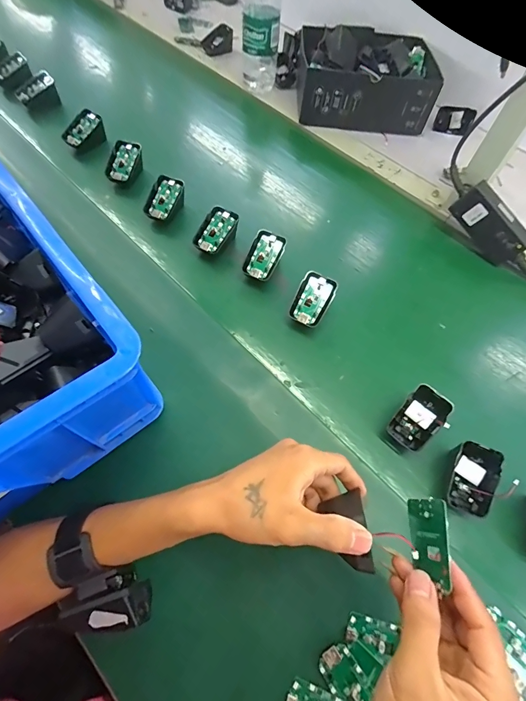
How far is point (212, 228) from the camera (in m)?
0.487
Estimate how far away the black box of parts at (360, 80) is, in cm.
66.3
